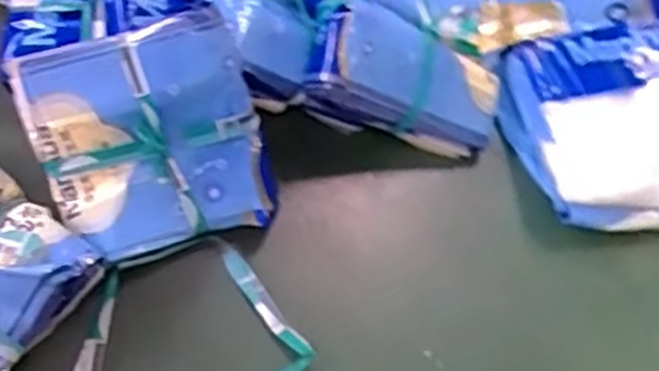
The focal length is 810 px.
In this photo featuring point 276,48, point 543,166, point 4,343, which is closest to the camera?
point 4,343

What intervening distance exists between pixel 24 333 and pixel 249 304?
230 mm

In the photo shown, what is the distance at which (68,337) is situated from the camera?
77.7 centimetres

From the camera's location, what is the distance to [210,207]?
2.708ft

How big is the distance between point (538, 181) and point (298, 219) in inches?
10.58

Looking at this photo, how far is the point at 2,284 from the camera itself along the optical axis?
71.8 centimetres

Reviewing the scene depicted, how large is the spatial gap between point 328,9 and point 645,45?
433mm

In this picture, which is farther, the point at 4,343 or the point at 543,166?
the point at 543,166

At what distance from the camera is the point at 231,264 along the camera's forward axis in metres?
0.835

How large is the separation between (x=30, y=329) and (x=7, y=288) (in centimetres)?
4.4

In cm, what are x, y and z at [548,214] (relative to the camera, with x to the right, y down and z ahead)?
(23.2, 3.2, 93.4)

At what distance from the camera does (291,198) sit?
0.892 metres

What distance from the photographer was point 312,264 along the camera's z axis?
0.872m

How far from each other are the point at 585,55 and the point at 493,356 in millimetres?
377

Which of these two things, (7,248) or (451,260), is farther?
(451,260)

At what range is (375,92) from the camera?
844 mm

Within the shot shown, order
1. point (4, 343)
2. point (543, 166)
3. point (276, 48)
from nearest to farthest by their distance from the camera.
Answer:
point (4, 343)
point (276, 48)
point (543, 166)

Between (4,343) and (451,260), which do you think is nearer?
(4,343)

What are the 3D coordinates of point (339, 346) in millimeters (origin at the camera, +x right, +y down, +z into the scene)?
(9, 164, 837)

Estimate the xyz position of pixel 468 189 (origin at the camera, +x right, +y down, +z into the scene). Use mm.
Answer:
(151, 5, 950)

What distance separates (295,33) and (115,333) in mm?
357

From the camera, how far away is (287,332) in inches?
32.38

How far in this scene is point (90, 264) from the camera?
2.466 ft
